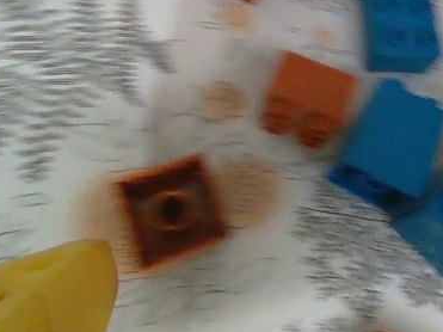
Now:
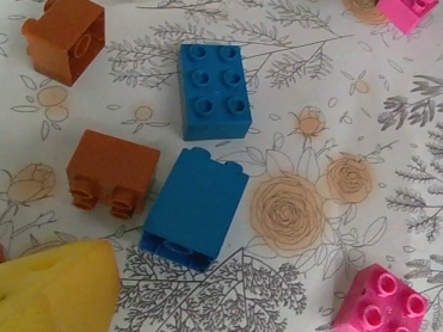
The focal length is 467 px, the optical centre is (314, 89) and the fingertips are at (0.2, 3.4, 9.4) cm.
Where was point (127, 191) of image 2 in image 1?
[325, 118]
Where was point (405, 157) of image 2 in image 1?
out of view
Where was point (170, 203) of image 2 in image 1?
[368, 135]
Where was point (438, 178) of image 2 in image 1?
out of view
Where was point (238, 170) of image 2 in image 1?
[436, 107]
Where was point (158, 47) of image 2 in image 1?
out of view
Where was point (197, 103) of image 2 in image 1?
[387, 31]
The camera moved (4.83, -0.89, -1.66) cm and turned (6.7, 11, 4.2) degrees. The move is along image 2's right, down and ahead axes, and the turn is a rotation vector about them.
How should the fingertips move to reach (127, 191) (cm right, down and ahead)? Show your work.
In image 1: (325, 118)
Lens distortion: small
With the camera's turn undone = (325, 118) rotated by (-6.7, -11, -4.2) degrees = (238, 177)
Parallax in x = 238 - 127 = 111 px
Pixels from centre = 238 - 314 = -76 px
Depth = (focal length × move right - pixels from centre × move ahead) / parallax = (467 × 4.83 - (-76) × (-1.66)) / 111 = (2255.61 - 126.16) / 111 = 2129.45 / 111 = 19.2 cm
Right of the camera ≈ -7.8 cm
Down from the camera ≈ 4.3 cm
Offset = (right, down, depth) - fingertips = (-7.8, 4.3, 19.2) - (0.2, 3.4, 9.4) = (-8.0, 0.9, 9.8) cm
Between the fingers? no
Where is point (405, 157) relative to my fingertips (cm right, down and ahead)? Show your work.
In image 1: out of view, so can't triangulate
Depth by eye ≈ 28.0 cm
Right of the camera = (x - centre x) × depth / focal length = (405 - 314) × 28.0 / 467 = 5.5 cm
Down from the camera = (y - centre y) × depth / focal length = (157 - 89) × 28.0 / 467 = 4.1 cm
Offset = (right, down, depth) - fingertips = (5.5, 4.1, 28.0) - (0.2, 3.4, 9.4) = (5.3, 0.7, 18.6) cm
Between the fingers? no
